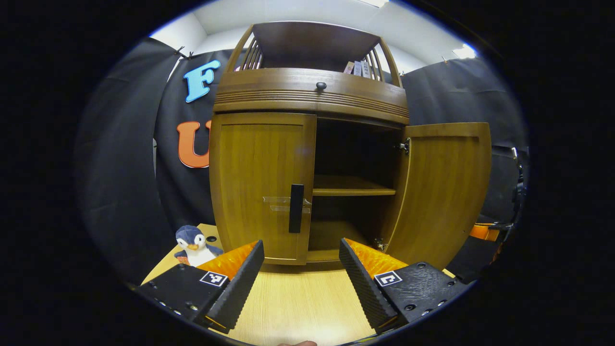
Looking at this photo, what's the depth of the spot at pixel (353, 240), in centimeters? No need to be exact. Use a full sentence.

In camera coordinates, the spot at pixel (353, 240) has a depth of 58 centimeters.

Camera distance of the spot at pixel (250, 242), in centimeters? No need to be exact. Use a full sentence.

The spot at pixel (250, 242) has a depth from the camera of 41 centimeters.

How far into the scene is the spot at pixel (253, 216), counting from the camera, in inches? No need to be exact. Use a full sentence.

In this image, the depth of the spot at pixel (253, 216) is roughly 15 inches.

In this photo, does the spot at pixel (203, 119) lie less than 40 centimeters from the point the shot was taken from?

No.

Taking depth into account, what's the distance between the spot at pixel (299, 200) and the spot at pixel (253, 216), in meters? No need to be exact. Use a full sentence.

The vector from the spot at pixel (299, 200) to the spot at pixel (253, 216) has a length of 0.14 meters.

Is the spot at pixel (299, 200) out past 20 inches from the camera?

No.

